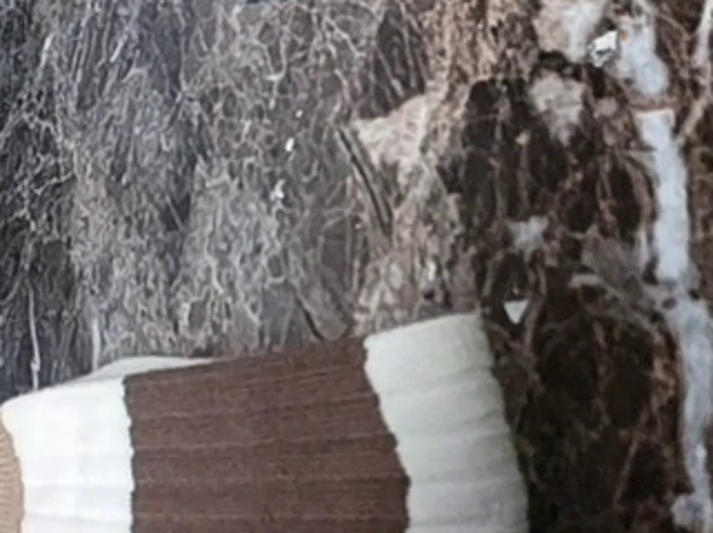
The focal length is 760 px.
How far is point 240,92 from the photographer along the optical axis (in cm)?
15.1

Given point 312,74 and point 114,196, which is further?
point 114,196

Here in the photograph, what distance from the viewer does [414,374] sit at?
4.18 inches

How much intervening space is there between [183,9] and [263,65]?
0.112ft

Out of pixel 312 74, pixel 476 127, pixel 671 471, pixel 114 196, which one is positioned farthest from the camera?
pixel 114 196

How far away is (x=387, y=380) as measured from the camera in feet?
0.356

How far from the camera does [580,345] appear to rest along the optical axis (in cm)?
10.4

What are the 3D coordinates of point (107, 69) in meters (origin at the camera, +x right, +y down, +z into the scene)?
(-0.063, -0.050, 0.183)

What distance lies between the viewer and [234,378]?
12.8 cm

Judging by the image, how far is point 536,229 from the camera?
10.9cm

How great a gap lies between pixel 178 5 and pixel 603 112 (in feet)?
0.348

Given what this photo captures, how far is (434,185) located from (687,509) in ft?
0.205

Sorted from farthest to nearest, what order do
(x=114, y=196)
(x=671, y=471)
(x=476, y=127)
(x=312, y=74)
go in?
(x=114, y=196)
(x=312, y=74)
(x=476, y=127)
(x=671, y=471)

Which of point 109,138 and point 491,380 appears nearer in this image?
point 491,380

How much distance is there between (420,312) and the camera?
0.121 metres

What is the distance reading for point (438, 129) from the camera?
12.1 centimetres

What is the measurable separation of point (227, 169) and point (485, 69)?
58 mm

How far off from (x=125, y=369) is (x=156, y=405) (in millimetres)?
20

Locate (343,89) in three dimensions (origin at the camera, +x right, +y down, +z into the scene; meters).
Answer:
(-0.003, -0.031, 0.134)

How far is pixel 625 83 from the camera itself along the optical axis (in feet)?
0.335

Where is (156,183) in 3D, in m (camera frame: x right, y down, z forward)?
(-0.044, -0.019, 0.166)

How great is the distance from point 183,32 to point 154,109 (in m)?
0.019
